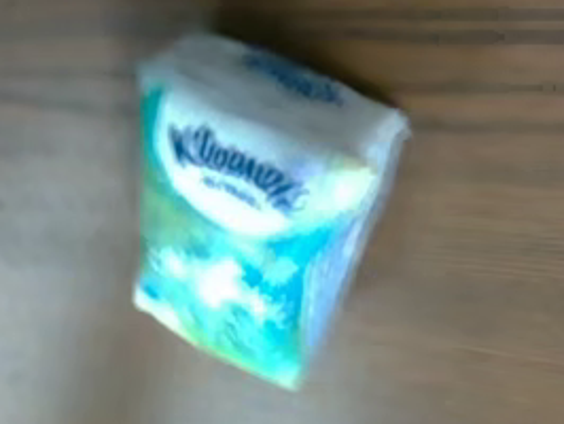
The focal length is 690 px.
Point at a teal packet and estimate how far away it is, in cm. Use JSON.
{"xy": [270, 149], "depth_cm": 12.1}
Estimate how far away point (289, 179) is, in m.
0.12
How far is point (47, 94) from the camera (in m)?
0.19
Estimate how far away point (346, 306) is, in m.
0.19
